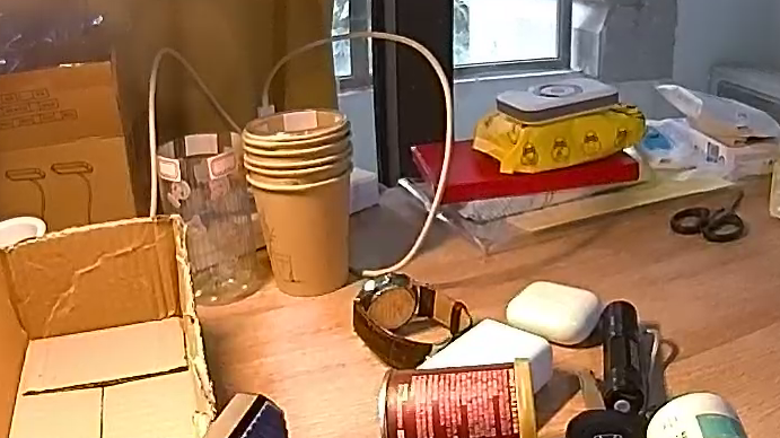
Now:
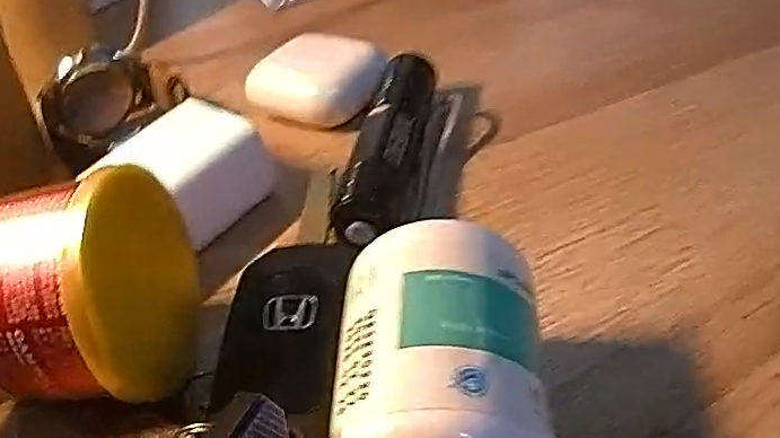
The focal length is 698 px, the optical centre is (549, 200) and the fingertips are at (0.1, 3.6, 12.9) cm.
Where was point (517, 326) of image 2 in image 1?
out of view
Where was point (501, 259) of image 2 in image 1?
[732, 411]
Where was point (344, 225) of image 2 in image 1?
[613, 401]
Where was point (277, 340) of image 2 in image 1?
out of view
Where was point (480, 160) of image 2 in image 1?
[672, 370]
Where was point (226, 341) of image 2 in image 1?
out of view
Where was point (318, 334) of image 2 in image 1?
out of view
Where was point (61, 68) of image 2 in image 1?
[368, 283]
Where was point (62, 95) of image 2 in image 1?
[370, 302]
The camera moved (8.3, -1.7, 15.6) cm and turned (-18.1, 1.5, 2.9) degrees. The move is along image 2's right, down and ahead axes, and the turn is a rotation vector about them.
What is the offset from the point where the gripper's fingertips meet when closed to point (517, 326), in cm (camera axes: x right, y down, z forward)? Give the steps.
Match in image 1: out of view, so can't triangulate
Depth ≈ 12.9 cm
Right of the camera = (x − centre x) × depth / focal length = (517 − 549) × 12.9 / 698 = -0.6 cm
Down from the camera = (y − centre y) × depth / focal length = (326 − 200) × 12.9 / 698 = 2.3 cm
Offset = (right, down, depth) − fingertips = (-0.6, 2.3, 12.9) − (0.1, 3.6, 12.9) = (-0.7, -1.3, 0.0) cm
Would closing now pinch that exact spot? maybe
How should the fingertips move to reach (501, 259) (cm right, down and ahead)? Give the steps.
Match in image 1: (732, 411)
Lens distortion: too large to triangulate
Depth ≈ 14.0 cm
Right of the camera = (x − centre x) × depth / focal length = (501 − 549) × 14.0 / 698 = -1.0 cm
Down from the camera = (y − centre y) × depth / focal length = (259 − 200) × 14.0 / 698 = 1.2 cm
Offset = (right, down, depth) − fingertips = (-1.0, 1.2, 14.0) − (0.1, 3.6, 12.9) = (-1.1, -2.4, 1.1) cm
Would closing now pinch that exact spot? no
